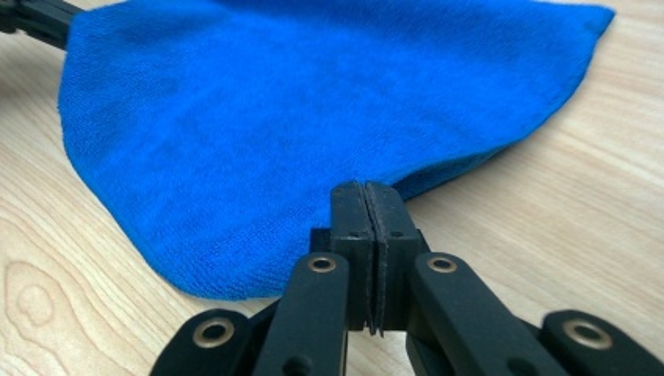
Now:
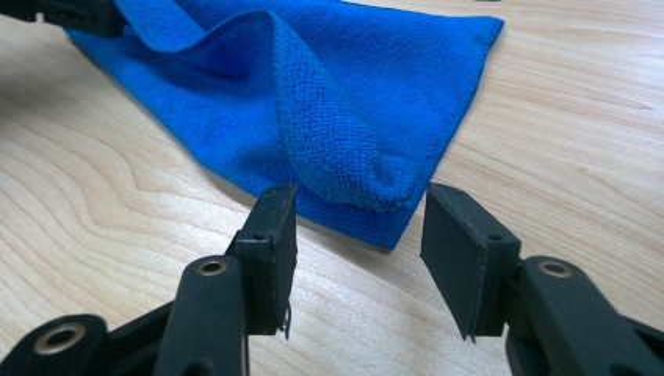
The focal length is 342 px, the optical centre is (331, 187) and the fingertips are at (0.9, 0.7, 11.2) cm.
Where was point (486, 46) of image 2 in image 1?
[596, 34]
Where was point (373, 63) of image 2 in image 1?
[472, 44]
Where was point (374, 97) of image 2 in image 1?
[470, 79]
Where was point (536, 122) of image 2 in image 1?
[648, 115]
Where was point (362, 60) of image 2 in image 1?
[461, 41]
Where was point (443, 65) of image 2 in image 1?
[549, 49]
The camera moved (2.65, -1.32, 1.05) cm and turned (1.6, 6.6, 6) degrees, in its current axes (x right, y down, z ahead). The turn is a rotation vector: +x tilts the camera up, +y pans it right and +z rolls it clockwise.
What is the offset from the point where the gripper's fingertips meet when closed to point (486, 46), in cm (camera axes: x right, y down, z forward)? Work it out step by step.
Same point in image 1: (596, 34)
Lens distortion: small
With the camera's turn undone = (596, 34) rotated by (-1.6, -6.6, -6) degrees = (520, 33)
Parallax in x = 520 - 486 = 34 px
Pixels from centre = 520 - 331 = 189 px
Depth = (focal length · move right - pixels from centre · move ahead) / parallax = (342 · 2.65 - 189 · 1.05) / 34 = (906.3 - 198.45) / 34 = 707.85 / 34 = 20.8 cm
Right of the camera = (x - centre x) · depth / focal length = (486 - 331) · 20.8 / 342 = 9.4 cm
Down from the camera = (y - centre y) · depth / focal length = (46 - 187) · 20.8 / 342 = -8.6 cm
From the fingertips = (right, down, depth) - fingertips = (9.4, -8.6, 20.8) - (0.9, 0.7, 11.2) = (8.5, -9.3, 9.6) cm
Is that point where the fingertips would close? no
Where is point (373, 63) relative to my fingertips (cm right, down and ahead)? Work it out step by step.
Same point in image 1: (472, 44)
Lens distortion: small
With the camera's turn undone = (472, 44) rotated by (-1.6, -6.6, -6) degrees = (412, 49)
Parallax in x = 412 - 373 = 39 px
Pixels from centre = 412 - 331 = 81 px
Depth = (focal length · move right - pixels from centre · move ahead) / parallax = (342 · 2.65 - 81 · 1.05) / 39 = (906.3 - 85.05) / 39 = 821.25 / 39 = 21.1 cm
Right of the camera = (x - centre x) · depth / focal length = (373 - 331) · 21.1 / 342 = 2.6 cm
Down from the camera = (y - centre y) · depth / focal length = (63 - 187) · 21.1 / 342 = -7.7 cm
From the fingertips = (right, down, depth) - fingertips = (2.6, -7.7, 21.1) - (0.9, 0.7, 11.2) = (1.7, -8.4, 9.9) cm
Is that point where the fingertips would close? no
